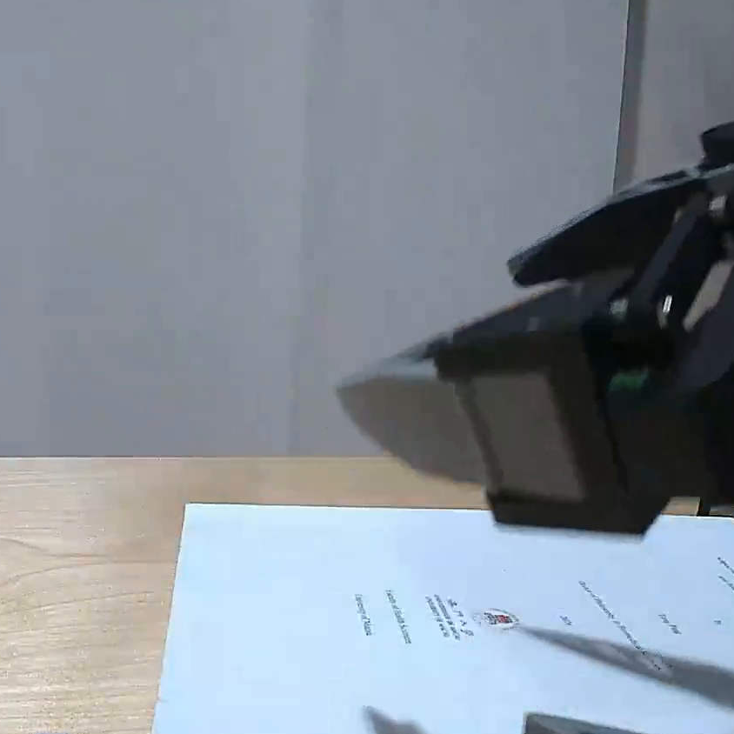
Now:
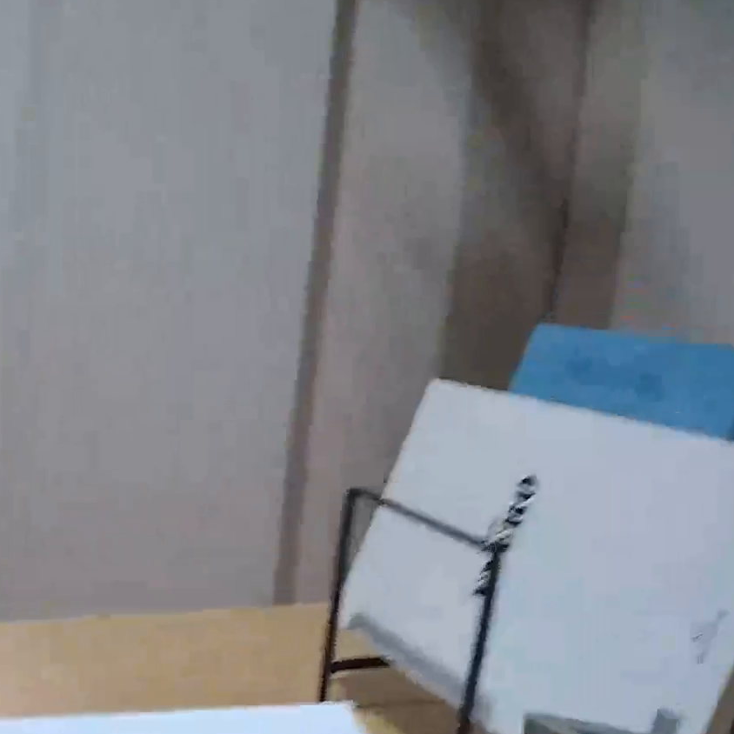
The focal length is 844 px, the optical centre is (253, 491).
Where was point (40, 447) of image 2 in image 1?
[338, 345]
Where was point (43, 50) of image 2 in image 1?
out of view
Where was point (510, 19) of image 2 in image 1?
out of view
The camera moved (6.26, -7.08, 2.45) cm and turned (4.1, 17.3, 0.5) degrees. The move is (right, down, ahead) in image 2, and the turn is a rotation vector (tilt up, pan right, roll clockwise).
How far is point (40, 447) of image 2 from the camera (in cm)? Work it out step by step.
Match in image 1: (338, 345)
Lens distortion: small
Corrected for the turn = (338, 345) rotated by (-4.1, -17.3, -0.5) degrees = (80, 406)
Parallax in y = 406 - 447 = -41 px
Pixels from centre = 406 - 491 = -85 px
Depth = (focal length · move down - pixels from centre · move ahead) / parallax = (844 · (-7.08) - (-85) · 2.45) / (-41) = (-5975.52 - (-208.25)) / (-41) = -5767.27 / (-41) = 140.7 cm
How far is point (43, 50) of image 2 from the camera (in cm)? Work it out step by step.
Match in image 1: out of view, so can't triangulate
Depth by eye ≈ 126.5 cm
